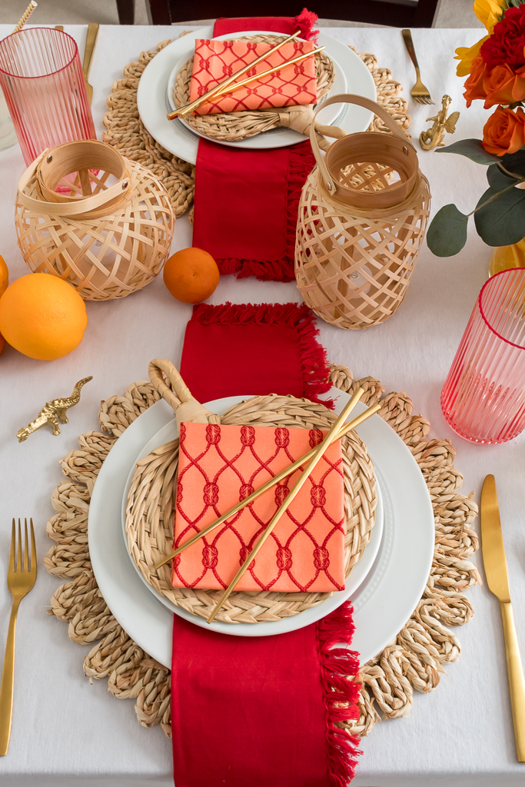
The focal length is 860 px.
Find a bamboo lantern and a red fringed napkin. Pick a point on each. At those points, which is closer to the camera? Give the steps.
Bamboo lantern: pixel (360, 224), depth ≈ 75.7 cm
Red fringed napkin: pixel (252, 188), depth ≈ 92.6 cm
Compare the depths: 75.7 < 92.6
Closer to the camera: bamboo lantern
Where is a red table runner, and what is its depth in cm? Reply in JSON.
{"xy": [258, 674], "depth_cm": 65.0}
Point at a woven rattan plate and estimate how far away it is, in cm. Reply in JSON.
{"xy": [161, 513], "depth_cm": 69.1}
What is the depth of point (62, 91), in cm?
89.3
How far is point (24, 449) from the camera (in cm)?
80.0
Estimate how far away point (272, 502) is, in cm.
68.4
